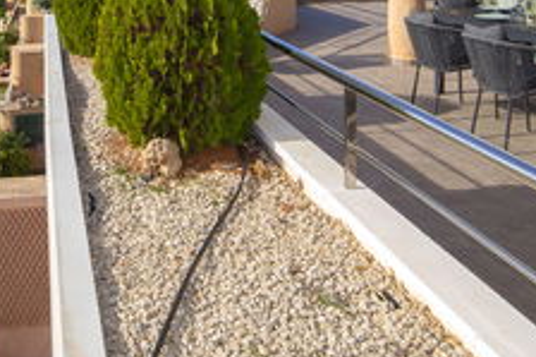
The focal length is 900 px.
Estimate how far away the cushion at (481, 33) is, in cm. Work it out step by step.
Edges: (462, 32), (505, 32)
Real size ≈ 33.1 cm
Size in pixels = 505 - 462 = 43 px
Distance = focal length × real size / size in pixels = 900 × 33.1 / 43 = 692.8 cm
